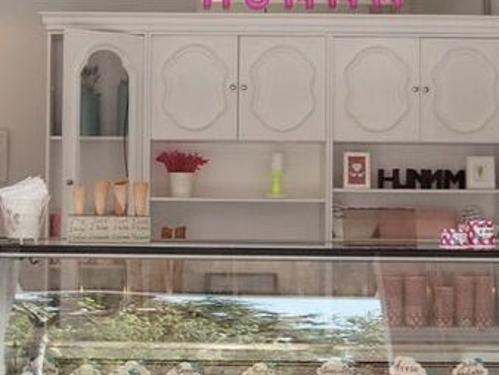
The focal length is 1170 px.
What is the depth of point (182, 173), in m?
6.750
